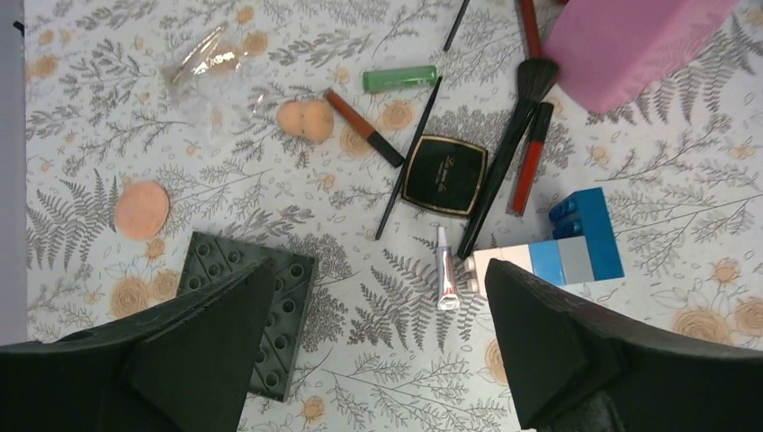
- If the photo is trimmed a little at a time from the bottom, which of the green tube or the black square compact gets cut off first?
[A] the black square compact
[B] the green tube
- [A]
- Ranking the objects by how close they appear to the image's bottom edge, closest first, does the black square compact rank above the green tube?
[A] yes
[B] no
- [A]
